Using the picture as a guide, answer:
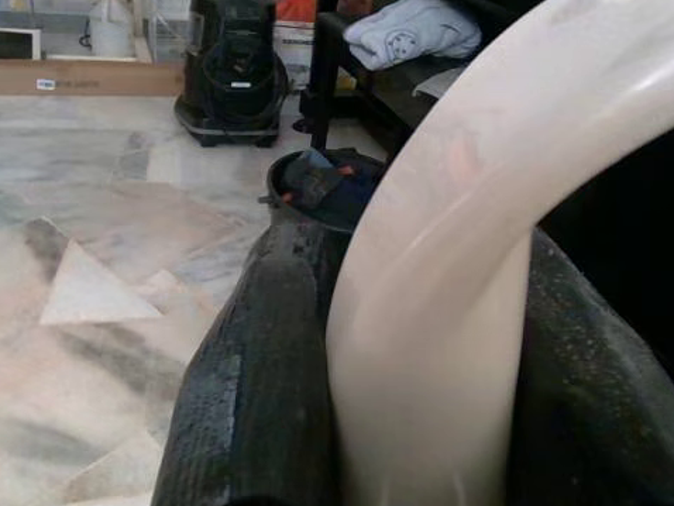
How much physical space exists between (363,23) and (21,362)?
840 millimetres

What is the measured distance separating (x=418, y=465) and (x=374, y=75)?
1113 mm

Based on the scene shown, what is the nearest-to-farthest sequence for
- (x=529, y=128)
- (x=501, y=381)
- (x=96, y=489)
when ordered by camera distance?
(x=501, y=381) → (x=529, y=128) → (x=96, y=489)

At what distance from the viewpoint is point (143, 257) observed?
114.5 centimetres

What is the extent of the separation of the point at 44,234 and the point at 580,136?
1.239 metres

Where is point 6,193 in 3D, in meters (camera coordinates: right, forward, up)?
(-0.732, 1.240, 0.131)

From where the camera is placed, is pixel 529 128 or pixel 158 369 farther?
pixel 158 369

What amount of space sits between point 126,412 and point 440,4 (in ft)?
2.971

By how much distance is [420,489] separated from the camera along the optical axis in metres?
0.063

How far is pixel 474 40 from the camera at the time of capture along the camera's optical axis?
1067mm

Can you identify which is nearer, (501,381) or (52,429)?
(501,381)

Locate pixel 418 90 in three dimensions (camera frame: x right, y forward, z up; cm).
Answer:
(13.0, 91.5, 26.2)

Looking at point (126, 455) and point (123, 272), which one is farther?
point (123, 272)

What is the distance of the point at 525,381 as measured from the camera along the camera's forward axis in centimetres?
6.2

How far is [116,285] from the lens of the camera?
1070mm

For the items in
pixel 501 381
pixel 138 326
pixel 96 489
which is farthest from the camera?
pixel 138 326

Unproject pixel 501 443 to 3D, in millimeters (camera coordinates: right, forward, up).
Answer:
(18, 63, -21)

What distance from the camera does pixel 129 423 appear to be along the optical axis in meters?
0.851

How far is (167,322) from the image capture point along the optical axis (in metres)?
1.017

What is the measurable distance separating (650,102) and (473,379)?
0.052 m

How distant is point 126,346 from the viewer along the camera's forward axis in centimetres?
95.9

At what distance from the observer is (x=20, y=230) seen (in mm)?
1149
